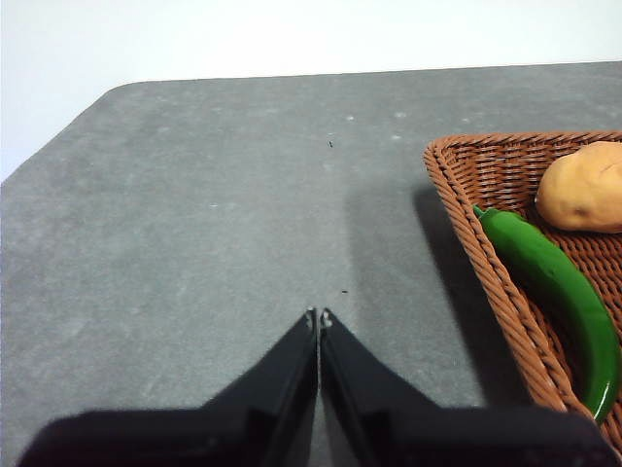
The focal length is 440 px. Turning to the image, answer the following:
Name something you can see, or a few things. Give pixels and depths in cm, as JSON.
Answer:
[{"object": "green pepper", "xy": [559, 286], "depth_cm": 25.2}, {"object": "wicker basket", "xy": [465, 215], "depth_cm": 26.7}]

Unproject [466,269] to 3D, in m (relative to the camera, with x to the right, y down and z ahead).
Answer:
(0.109, 0.026, 0.324)

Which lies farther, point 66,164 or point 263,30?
point 263,30

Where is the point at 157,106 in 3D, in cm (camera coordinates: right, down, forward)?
(-23.0, -18.3, 63.5)

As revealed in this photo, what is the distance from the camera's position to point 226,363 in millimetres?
262

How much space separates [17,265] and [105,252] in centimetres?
6.5

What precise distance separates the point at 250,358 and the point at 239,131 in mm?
351

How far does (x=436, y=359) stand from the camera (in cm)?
26.0

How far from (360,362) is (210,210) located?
32.6cm

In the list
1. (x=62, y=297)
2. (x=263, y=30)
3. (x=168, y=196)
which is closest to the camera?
(x=62, y=297)

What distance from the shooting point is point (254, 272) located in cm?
32.8

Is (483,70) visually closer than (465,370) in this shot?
No

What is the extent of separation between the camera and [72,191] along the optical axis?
437mm

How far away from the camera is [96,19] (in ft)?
2.189

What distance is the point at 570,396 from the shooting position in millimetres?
174

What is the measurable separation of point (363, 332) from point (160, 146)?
0.361 meters

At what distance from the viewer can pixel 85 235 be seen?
0.374 meters

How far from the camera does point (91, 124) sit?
586 millimetres
